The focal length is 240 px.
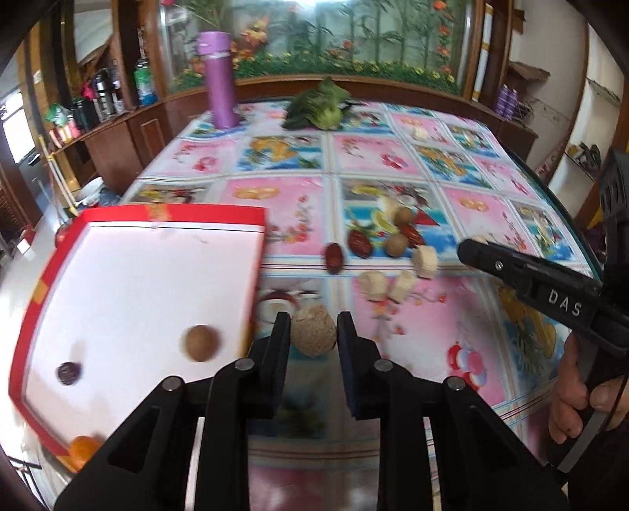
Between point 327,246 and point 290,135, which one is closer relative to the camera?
point 327,246

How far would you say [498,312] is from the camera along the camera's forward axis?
174 mm

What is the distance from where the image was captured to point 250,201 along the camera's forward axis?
26.6 cm

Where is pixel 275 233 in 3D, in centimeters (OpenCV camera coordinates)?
(-3.6, -2.5, 23.3)

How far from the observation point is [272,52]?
0.923 metres

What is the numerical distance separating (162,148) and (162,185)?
123.8 centimetres

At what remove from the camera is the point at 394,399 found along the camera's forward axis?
6.1 centimetres

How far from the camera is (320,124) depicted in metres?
0.390

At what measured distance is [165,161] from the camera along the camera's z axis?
1.079 feet

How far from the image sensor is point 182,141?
0.378 m

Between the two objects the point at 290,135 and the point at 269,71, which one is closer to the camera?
the point at 290,135

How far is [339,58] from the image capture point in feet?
3.111

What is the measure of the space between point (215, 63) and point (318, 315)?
1.586 ft

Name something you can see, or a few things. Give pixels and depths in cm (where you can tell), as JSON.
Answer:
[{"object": "brown round fruit", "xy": [201, 343], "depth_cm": 13.9}, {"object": "red tray", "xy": [252, 275]}]

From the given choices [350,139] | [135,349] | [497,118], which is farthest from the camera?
[497,118]

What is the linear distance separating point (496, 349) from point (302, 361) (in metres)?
0.165

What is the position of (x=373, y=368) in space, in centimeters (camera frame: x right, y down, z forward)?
(2.1, 3.8, 7.6)

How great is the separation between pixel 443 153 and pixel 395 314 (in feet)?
1.182
